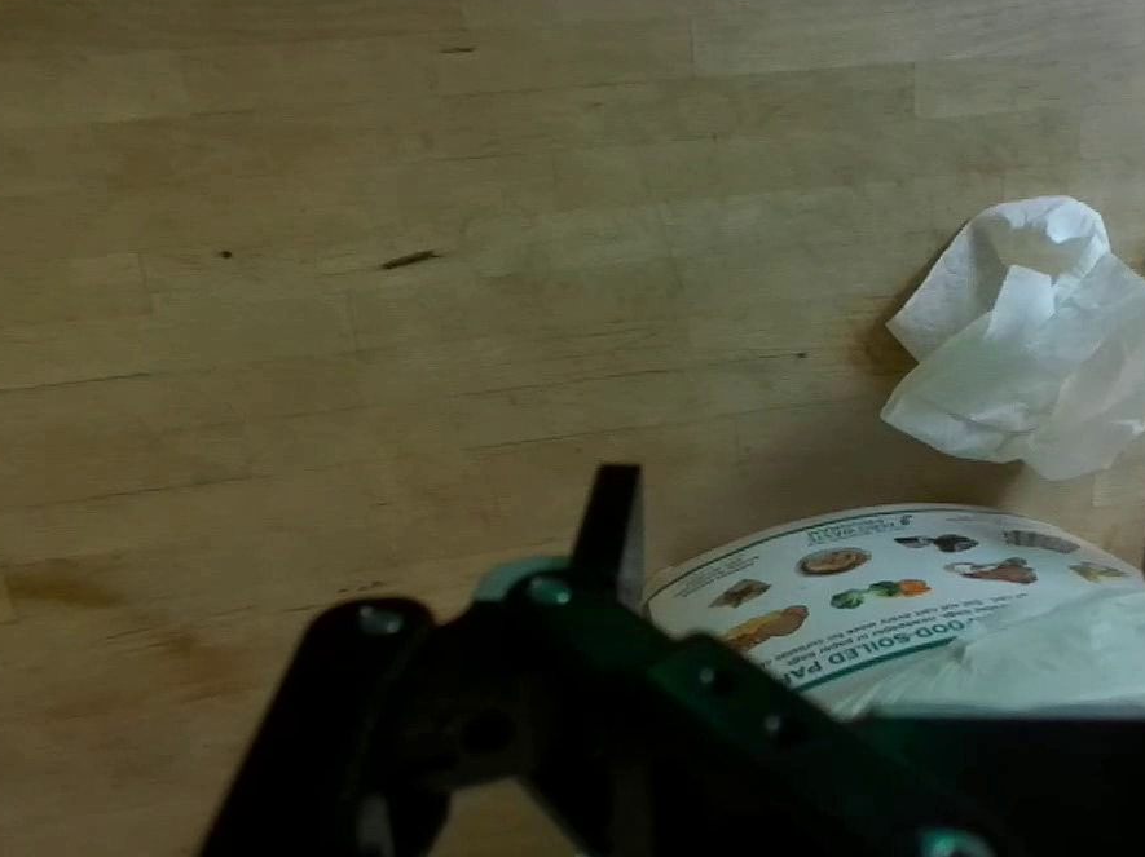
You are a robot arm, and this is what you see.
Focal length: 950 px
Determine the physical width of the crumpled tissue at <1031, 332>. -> Roughly 11.2 centimetres.
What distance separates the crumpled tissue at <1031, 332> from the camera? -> Roughly 38.1 centimetres.
